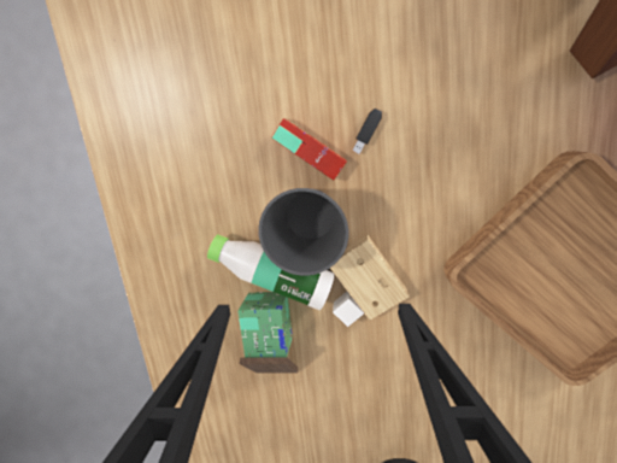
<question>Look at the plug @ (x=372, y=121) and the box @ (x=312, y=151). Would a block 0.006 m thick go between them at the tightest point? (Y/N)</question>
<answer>Y</answer>
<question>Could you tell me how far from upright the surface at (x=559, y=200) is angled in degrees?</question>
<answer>90 degrees</answer>
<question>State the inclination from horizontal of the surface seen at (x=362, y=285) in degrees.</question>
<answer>0 degrees</answer>
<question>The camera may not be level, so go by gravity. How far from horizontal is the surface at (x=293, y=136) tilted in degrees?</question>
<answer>1 degree</answer>
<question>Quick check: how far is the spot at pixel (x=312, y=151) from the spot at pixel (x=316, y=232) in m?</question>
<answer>0.094 m</answer>
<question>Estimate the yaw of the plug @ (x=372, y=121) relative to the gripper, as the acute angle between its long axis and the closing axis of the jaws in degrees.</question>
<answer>63 degrees</answer>
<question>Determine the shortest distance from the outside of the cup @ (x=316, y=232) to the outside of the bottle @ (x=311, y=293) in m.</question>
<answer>0.014 m</answer>
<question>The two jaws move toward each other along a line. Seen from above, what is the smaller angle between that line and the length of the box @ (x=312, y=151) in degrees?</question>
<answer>34 degrees</answer>
